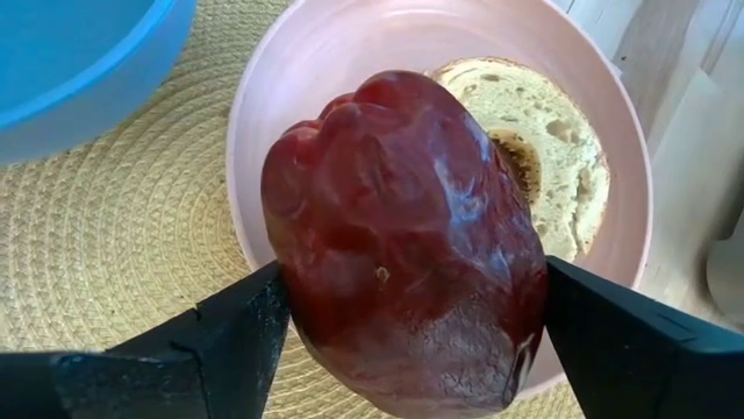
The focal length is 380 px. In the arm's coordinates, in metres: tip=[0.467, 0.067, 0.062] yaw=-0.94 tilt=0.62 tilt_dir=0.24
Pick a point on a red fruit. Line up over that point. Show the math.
Red fruit: at (406, 233)
Spot straight below the gripper: (414, 274)
Gap right in the image ~ -0.015 m
Gap up in the image ~ 0.007 m
Image right, in the arm's axes = (cos(yaw), sin(yaw)) = (cos(-0.94), sin(-0.94)) = (0.590, -0.808)
Image up, in the arm's axes = (-sin(yaw), cos(yaw)) = (0.808, 0.590)
Move = gap right * image right + gap up * image up = -0.015 * (0.590, -0.808) + 0.007 * (0.808, 0.590) = (-0.003, 0.016) m
Target = tip + move = (0.467, 0.067) + (-0.003, 0.016) = (0.464, 0.083) m
Length of the move = sqrt((-0.003)**2 + 0.016**2) = 0.016 m
Lined up already (within 0.02 m)? 0.016 < 0.02, so yes
